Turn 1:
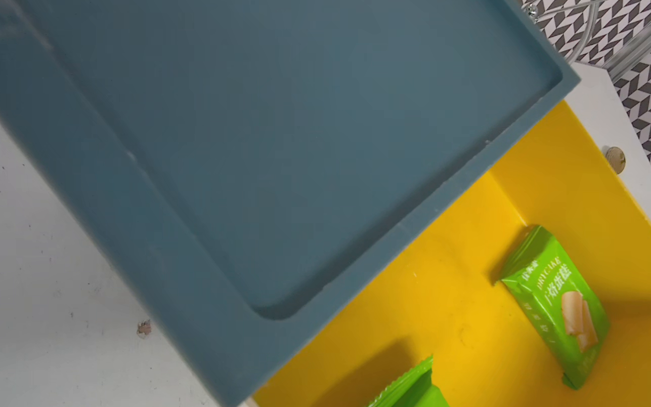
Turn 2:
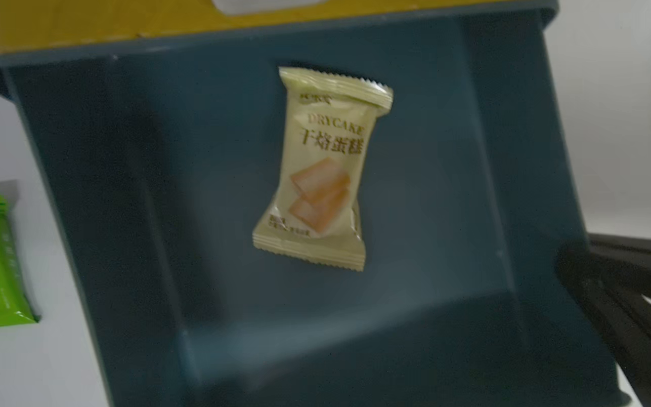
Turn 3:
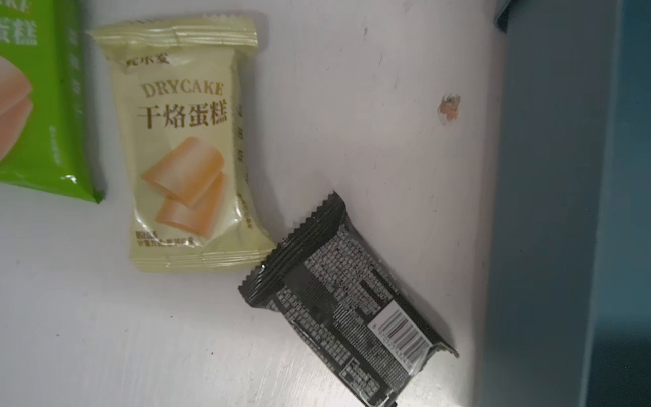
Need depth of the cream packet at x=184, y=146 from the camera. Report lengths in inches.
5.4 inches
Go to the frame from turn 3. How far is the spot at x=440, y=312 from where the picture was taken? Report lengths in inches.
5.9 inches
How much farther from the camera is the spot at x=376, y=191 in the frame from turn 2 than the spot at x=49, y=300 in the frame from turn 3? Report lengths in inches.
2.1 inches
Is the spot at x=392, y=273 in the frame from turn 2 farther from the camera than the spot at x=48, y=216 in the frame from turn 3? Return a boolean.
true
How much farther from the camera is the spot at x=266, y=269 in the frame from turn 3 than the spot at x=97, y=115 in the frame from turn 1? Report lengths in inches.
1.9 inches
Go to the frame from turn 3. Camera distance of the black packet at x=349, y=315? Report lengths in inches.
5.5 inches
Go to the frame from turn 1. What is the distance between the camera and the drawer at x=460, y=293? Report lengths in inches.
7.7 inches
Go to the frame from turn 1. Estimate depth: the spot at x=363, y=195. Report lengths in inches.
4.3 inches
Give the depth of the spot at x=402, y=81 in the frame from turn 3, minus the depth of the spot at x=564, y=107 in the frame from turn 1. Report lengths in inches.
-1.4 inches
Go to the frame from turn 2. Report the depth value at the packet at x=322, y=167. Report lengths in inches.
7.4 inches
